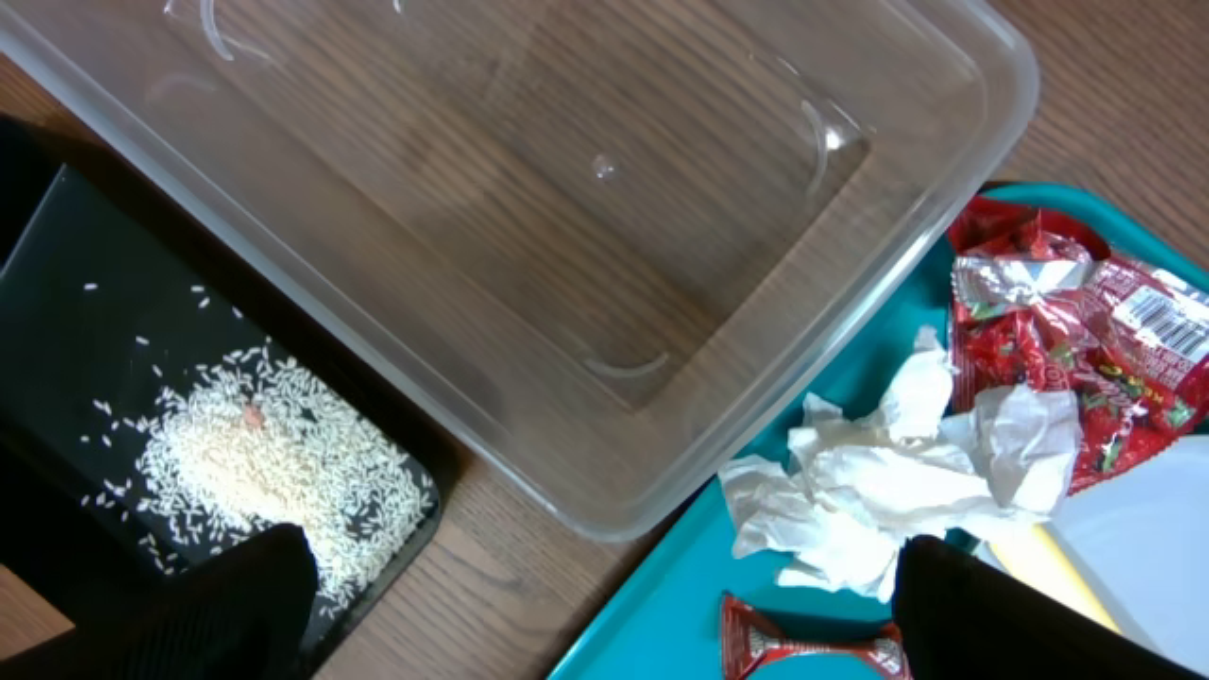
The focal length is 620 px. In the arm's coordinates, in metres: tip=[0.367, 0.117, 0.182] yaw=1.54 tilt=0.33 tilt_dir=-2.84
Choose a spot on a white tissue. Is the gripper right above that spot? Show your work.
White tissue: at (903, 473)
Going straight down, the gripper lands at: (650, 358)
Offset right in the image ≈ 0.097 m
Offset up in the image ≈ -0.033 m
Image right, in the arm's axes = (cos(yaw), sin(yaw)) = (cos(1.54), sin(1.54)) = (0.031, 1.000)
Image up, in the arm's axes = (-sin(yaw), cos(yaw)) = (-1.000, 0.031)
Move = offset right · image right + offset up · image up = 0.097 · (0.031, 1.000) + (-0.033) · (-1.000, 0.031) = (0.036, 0.096) m
Goal = tip + move = (0.367, 0.117) + (0.036, 0.096) = (0.403, 0.213) m
Distance to move = √(0.036² + 0.096²) = 0.103 m
Lined up (within 0.02 m)? 0.103 ≥ 0.02, so no
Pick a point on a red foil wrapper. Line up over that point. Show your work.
Red foil wrapper: at (758, 645)
Going straight down, the gripper lands at: (650, 358)
Offset right in the image ≈ 0.051 m
Offset up in the image ≈ -0.122 m
Image right, in the arm's axes = (cos(yaw), sin(yaw)) = (cos(1.54), sin(1.54)) = (0.031, 1.000)
Image up, in the arm's axes = (-sin(yaw), cos(yaw)) = (-1.000, 0.031)
Move = offset right · image right + offset up · image up = 0.051 · (0.031, 1.000) + (-0.122) · (-1.000, 0.031) = (0.124, 0.047) m
Goal = tip + move = (0.367, 0.117) + (0.124, 0.047) = (0.491, 0.164) m
Distance to move = √(0.124² + 0.047²) = 0.133 m
Already lined up (within 0.02 m)? 0.133 ≥ 0.02, so no
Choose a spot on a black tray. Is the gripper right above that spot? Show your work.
Black tray: at (72, 357)
Going straight down, the gripper lands at: (650, 358)
Offset right in the image ≈ -0.298 m
Offset up in the image ≈ -0.009 m
Image right, in the arm's axes = (cos(yaw), sin(yaw)) = (cos(1.54), sin(1.54)) = (0.031, 1.000)
Image up, in the arm's axes = (-sin(yaw), cos(yaw)) = (-1.000, 0.031)
Move = offset right · image right + offset up · image up = -0.298 · (0.031, 1.000) + (-0.009) · (-1.000, 0.031) = (0.000, -0.298) m
Goal = tip + move = (0.367, 0.117) + (0.000, -0.298) = (0.367, -0.181) m
Distance to move = √(0.000² + (-0.298)²) = 0.298 m
Lined up (within 0.02 m)? 0.298 ≥ 0.02, so no
